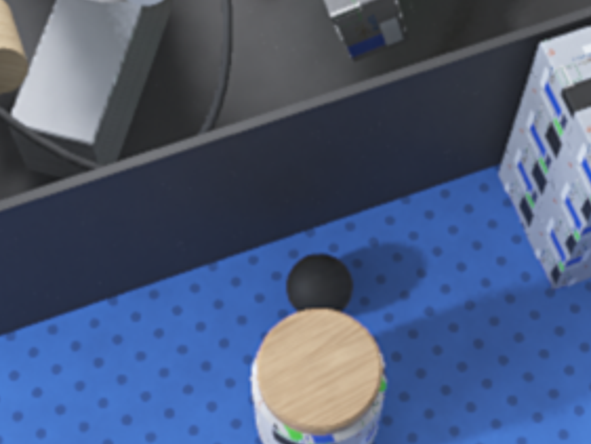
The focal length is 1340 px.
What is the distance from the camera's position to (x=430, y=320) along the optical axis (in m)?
0.860

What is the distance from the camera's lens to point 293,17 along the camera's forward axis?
94.6 cm

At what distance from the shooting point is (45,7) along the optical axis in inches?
37.42

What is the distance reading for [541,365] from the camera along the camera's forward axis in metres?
0.848

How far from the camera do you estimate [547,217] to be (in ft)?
2.718

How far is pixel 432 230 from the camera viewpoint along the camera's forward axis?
88.5 cm

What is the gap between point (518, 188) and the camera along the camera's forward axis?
0.867 metres
